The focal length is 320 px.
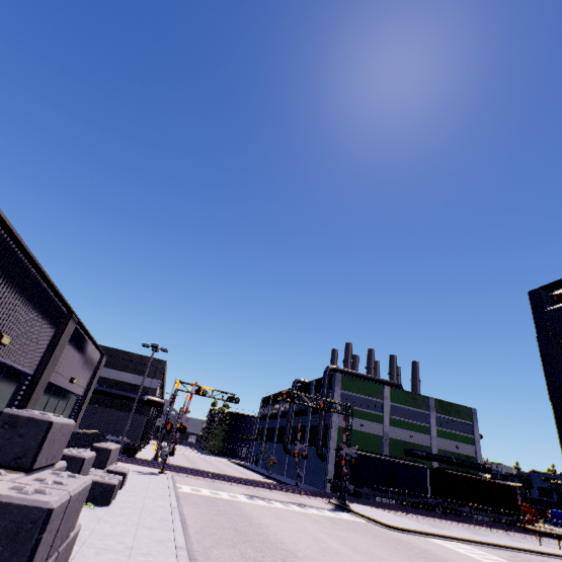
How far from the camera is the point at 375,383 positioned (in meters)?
48.9

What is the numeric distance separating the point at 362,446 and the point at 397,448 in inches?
221

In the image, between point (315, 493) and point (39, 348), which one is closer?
point (39, 348)

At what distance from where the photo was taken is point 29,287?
9.27m

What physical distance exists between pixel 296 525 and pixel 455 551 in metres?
10.3

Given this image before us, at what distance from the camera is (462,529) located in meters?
32.7

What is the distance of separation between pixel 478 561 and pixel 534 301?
82.1ft

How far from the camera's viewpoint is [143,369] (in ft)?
130

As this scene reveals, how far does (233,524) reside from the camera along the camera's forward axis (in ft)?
50.3

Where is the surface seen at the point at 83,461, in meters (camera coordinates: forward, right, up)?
(10.56, -6.56, -6.01)

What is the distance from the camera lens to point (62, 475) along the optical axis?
6298 millimetres

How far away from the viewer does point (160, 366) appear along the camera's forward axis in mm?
40161

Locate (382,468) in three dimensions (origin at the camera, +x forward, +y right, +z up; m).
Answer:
(41.78, 12.97, -24.17)

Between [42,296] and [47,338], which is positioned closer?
[42,296]

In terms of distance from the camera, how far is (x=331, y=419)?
1712 inches

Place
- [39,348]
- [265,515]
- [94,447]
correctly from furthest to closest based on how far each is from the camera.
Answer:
[265,515], [94,447], [39,348]

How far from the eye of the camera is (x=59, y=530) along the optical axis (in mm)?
5162

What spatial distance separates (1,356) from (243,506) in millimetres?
17648

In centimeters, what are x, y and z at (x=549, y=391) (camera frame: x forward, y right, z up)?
(129, 105, -43)

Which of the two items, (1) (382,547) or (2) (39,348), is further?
(1) (382,547)

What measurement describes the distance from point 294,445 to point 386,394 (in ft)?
59.2

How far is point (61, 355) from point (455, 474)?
4736cm

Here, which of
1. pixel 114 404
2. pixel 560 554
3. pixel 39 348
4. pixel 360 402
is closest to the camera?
pixel 39 348
